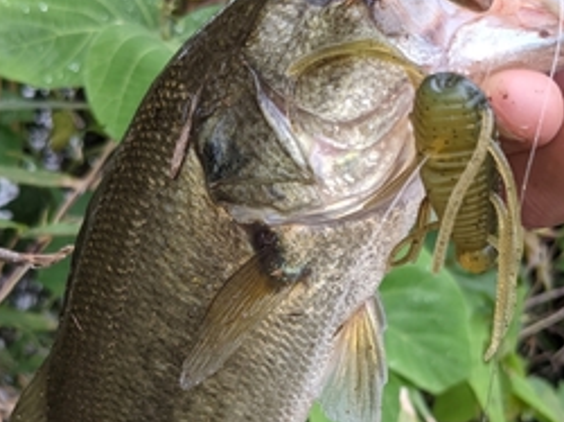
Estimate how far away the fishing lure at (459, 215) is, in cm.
24.0
